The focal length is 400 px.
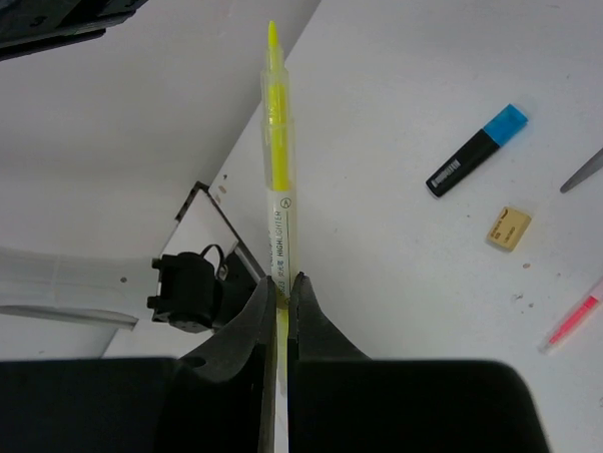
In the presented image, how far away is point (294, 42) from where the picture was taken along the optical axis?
0.723 metres

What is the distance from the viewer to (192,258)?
477 millimetres

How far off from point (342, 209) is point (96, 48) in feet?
1.454

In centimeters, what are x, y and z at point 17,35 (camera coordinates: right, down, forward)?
(-7.5, -5.0, 10.5)

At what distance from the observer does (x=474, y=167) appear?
0.378m

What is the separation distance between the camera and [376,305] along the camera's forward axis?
1.370 ft

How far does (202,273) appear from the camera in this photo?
475mm

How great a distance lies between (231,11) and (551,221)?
0.576 meters

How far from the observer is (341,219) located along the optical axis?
0.489 meters

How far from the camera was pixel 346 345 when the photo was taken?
0.271ft

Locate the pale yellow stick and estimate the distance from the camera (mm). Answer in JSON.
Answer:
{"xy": [276, 140], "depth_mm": 114}

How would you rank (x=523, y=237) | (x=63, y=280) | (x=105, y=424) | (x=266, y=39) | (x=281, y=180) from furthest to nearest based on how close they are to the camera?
1. (x=266, y=39)
2. (x=63, y=280)
3. (x=523, y=237)
4. (x=281, y=180)
5. (x=105, y=424)

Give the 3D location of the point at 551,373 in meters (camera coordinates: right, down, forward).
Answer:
(0.188, 0.110, 0.291)

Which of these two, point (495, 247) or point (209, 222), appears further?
point (209, 222)

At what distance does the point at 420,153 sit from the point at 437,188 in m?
0.059

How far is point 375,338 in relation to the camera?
1.333 feet

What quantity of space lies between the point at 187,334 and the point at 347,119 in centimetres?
42.6

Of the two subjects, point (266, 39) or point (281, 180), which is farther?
point (266, 39)
